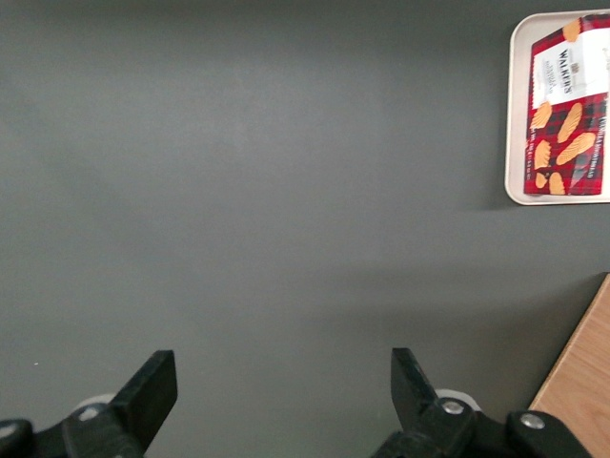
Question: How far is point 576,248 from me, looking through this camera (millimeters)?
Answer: It's 567 millimeters away.

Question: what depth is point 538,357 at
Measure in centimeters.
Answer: Approximately 59.7 centimeters.

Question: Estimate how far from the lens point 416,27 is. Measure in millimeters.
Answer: Point 416,27 sits about 530 millimeters away.

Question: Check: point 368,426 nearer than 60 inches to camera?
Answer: Yes

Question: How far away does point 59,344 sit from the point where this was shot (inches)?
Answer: Roughly 25.1 inches from the viewpoint.

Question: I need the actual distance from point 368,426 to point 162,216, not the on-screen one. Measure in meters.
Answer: They're about 0.493 meters apart.

